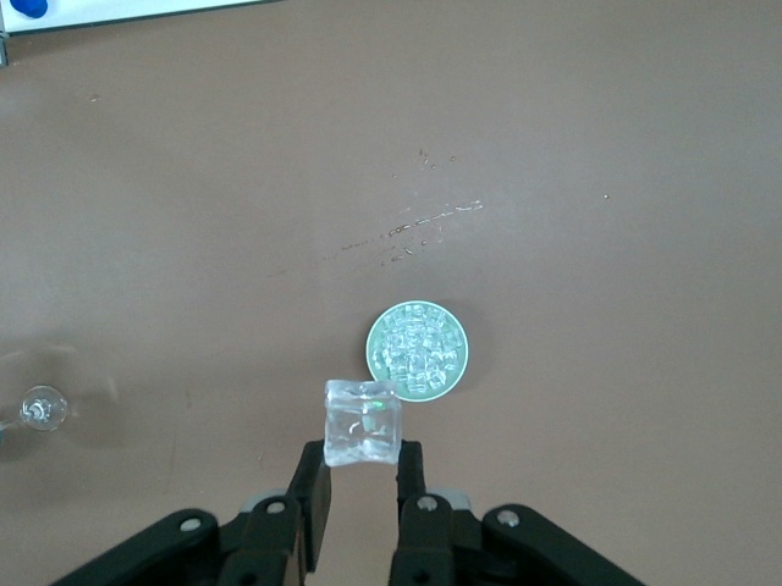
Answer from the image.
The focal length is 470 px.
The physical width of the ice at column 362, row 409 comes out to 2.8 cm.
